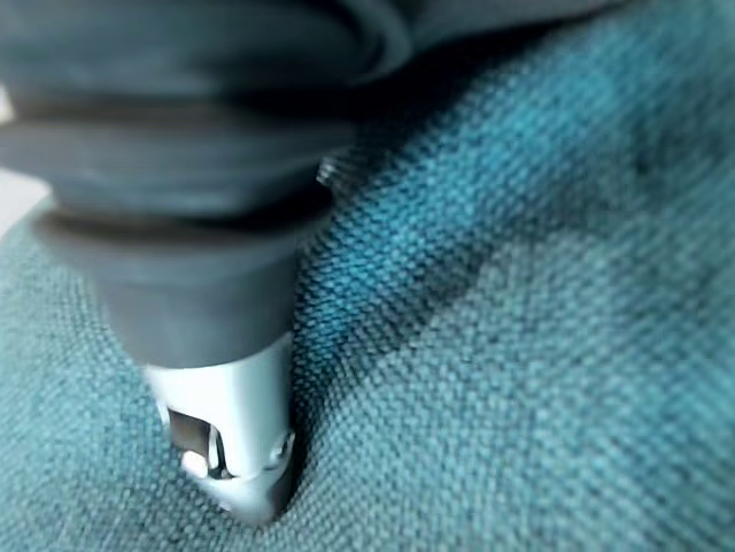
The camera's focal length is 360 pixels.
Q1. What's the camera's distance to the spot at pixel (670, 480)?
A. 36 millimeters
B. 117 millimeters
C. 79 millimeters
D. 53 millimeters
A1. A

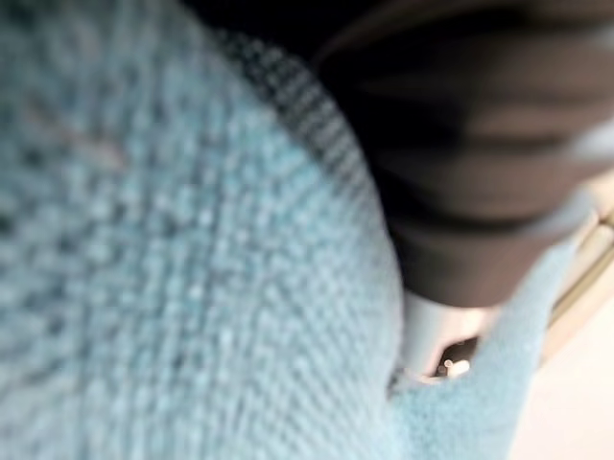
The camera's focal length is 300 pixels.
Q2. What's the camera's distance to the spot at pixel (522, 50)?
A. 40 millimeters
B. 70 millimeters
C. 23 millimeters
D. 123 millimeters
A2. A

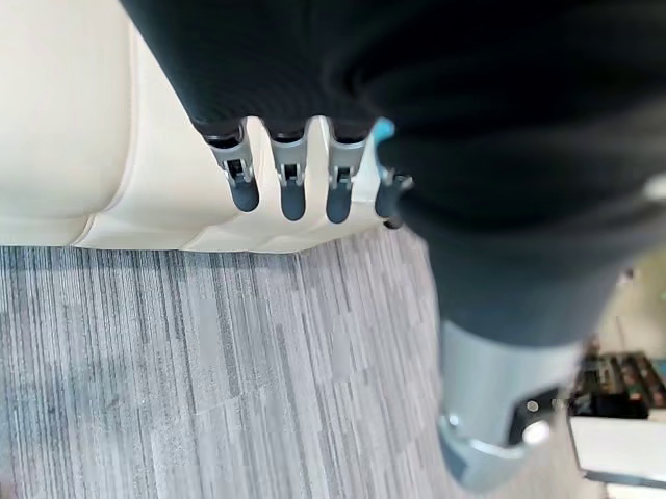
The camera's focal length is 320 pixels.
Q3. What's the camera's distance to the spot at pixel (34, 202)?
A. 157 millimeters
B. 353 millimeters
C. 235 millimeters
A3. B

